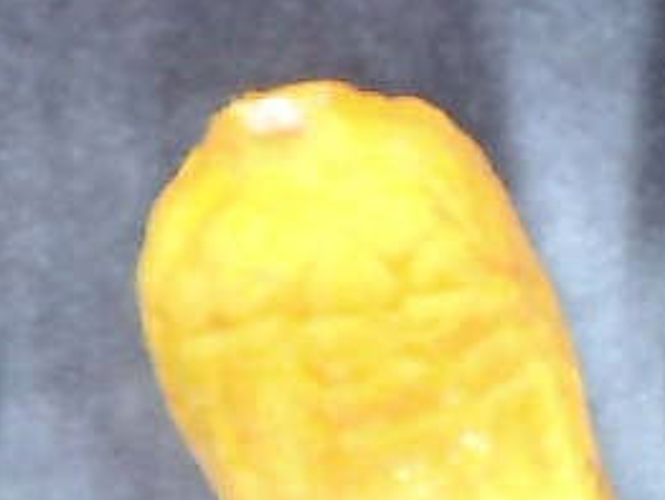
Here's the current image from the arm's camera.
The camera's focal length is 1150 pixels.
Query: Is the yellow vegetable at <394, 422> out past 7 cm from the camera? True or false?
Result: true
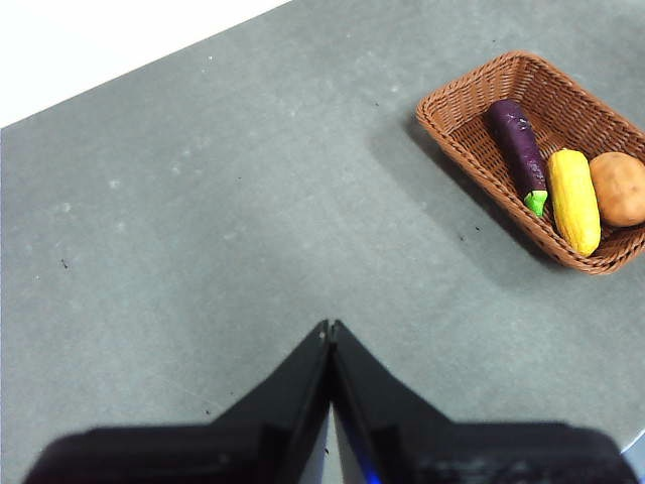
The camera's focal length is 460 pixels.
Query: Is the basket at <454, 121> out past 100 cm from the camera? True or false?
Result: false
